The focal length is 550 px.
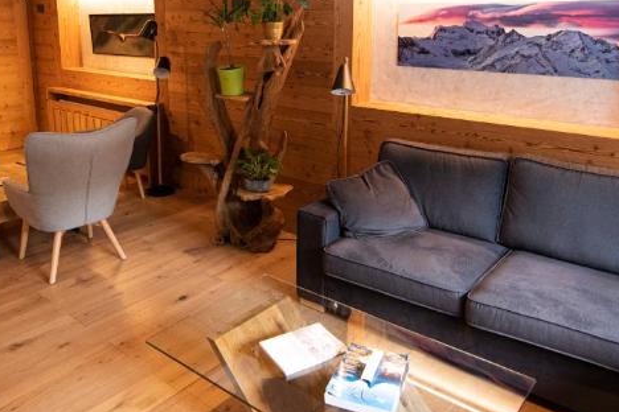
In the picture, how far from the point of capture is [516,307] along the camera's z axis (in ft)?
7.85

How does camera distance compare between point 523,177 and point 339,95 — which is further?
point 339,95

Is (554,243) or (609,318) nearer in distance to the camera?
(609,318)

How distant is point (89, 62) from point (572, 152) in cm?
494

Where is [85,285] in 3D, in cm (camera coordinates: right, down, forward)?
(-136, 46, 332)

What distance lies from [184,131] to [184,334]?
9.63 feet

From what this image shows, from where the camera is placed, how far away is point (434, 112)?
3.50 m

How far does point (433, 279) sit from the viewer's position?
2599mm

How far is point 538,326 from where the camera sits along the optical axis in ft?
7.65

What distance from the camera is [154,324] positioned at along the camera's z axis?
2.96 m

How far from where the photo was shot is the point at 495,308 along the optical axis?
2.41m

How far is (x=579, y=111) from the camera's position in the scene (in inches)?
122

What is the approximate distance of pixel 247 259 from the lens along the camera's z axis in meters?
3.73

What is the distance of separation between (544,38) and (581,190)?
35.3 inches

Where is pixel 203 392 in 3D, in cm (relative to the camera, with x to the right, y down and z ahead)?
(-47, 78, 249)

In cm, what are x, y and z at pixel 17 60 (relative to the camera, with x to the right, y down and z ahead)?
(-349, -175, 615)

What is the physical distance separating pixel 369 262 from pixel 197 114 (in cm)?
259

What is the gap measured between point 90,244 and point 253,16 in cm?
199

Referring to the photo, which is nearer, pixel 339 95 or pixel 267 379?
pixel 267 379

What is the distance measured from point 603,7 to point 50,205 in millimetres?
3246

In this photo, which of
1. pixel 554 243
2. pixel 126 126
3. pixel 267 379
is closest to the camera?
pixel 267 379

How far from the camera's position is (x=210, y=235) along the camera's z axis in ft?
13.4

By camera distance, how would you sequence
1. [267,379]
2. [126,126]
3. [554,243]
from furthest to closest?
[126,126], [554,243], [267,379]
